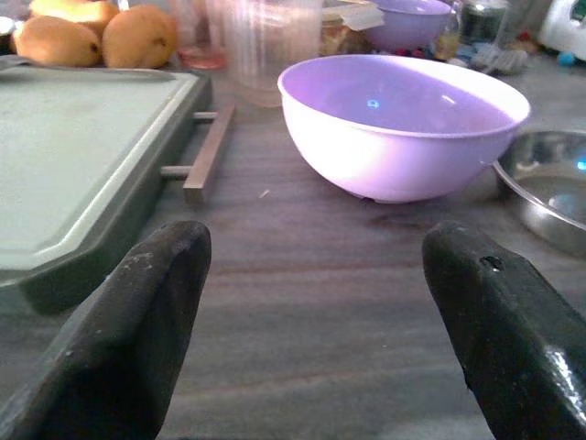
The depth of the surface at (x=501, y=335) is 64 mm.
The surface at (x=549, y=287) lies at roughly 66 mm from the camera.
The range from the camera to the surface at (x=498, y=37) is 562 mm.
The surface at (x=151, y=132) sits 237 mm from the camera.
